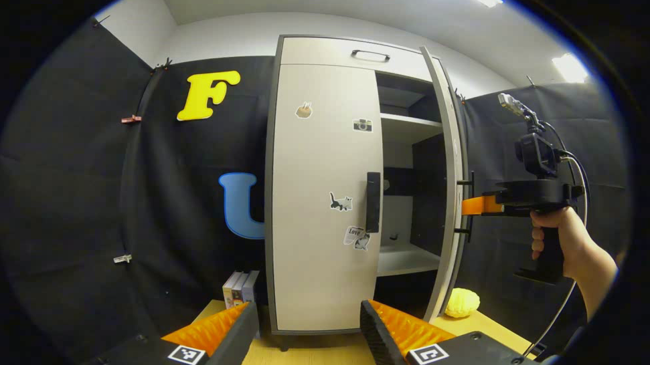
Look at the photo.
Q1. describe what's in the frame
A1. A pale cabinet with its right door open stands against black cloth, with big letters on the left and a hand holding a gripper device on the right.

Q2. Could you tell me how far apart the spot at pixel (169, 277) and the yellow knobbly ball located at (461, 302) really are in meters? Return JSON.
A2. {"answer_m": 1.270}

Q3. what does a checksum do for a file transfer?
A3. It lets you check whether the data was corrupted or changed along the way.

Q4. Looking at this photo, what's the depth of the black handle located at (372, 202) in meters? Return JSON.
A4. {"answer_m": 0.455}

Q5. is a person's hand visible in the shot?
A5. Yes, a hand is holding a device on the right side.

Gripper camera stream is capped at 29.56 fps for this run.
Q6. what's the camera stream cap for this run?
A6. 29.56 fps

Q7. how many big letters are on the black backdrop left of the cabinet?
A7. Two

